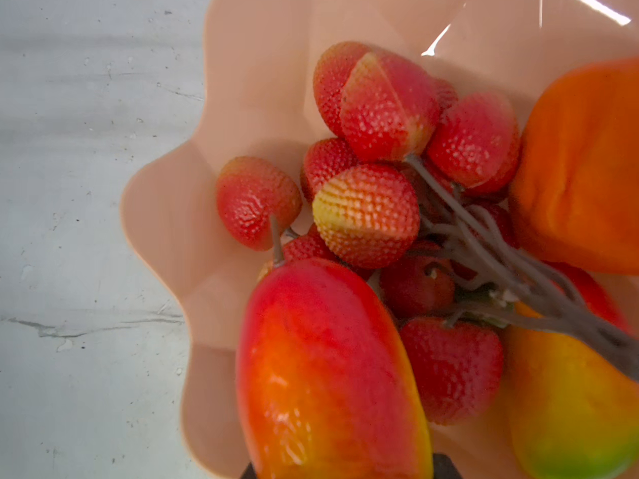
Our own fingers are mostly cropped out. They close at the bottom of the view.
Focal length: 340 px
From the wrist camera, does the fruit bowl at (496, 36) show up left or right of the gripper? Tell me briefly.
It's right for the fruit bowl.

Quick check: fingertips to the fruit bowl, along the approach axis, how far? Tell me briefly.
Still 13.7 cm.

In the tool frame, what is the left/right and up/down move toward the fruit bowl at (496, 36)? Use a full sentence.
It's 7.6 cm to the right and 11.1 cm up in the gripper's frame.

